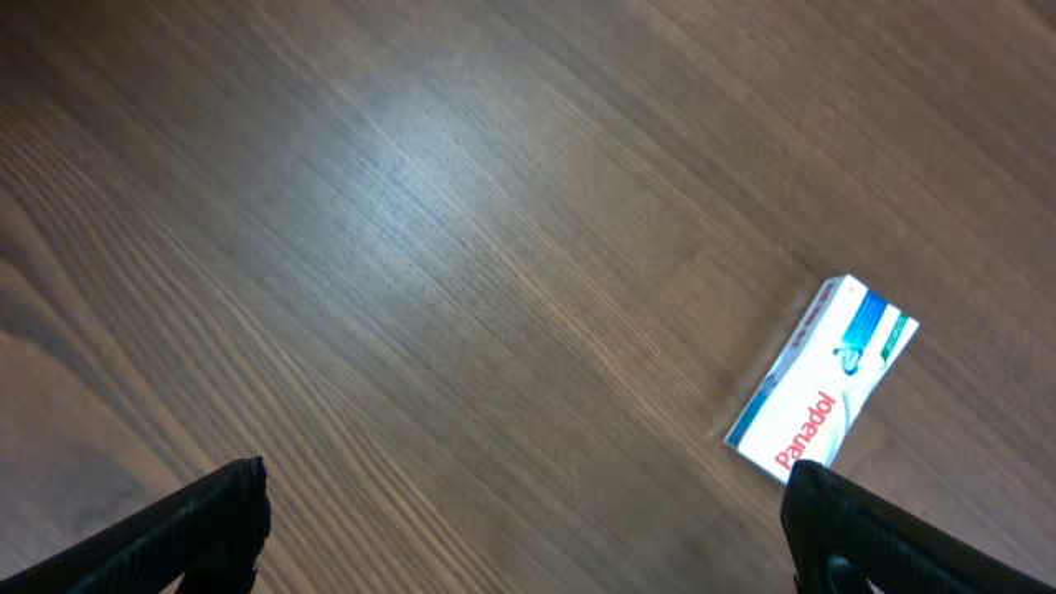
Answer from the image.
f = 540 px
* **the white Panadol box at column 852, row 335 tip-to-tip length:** 11.9 centimeters
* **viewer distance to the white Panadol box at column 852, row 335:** 30.0 centimeters
